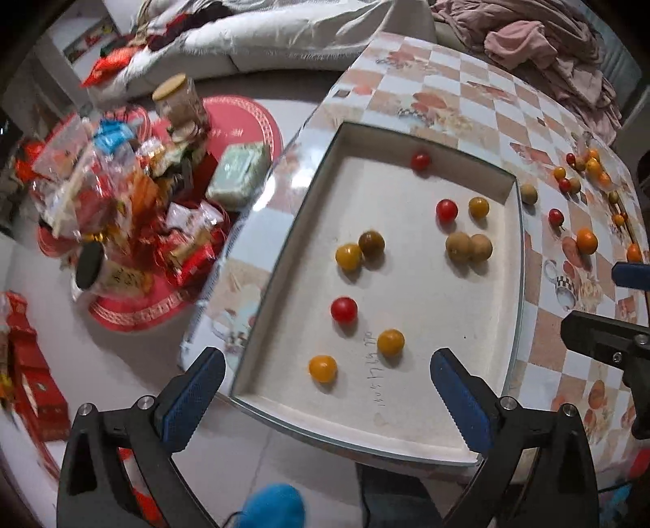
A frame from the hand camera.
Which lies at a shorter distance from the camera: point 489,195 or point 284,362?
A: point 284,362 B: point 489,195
A
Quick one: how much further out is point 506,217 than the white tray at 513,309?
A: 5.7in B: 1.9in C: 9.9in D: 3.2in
B
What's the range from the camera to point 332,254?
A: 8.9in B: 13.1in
A
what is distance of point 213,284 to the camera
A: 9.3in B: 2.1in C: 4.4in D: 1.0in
A
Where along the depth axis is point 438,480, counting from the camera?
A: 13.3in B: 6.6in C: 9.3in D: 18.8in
B
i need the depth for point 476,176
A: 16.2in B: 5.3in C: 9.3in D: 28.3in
C
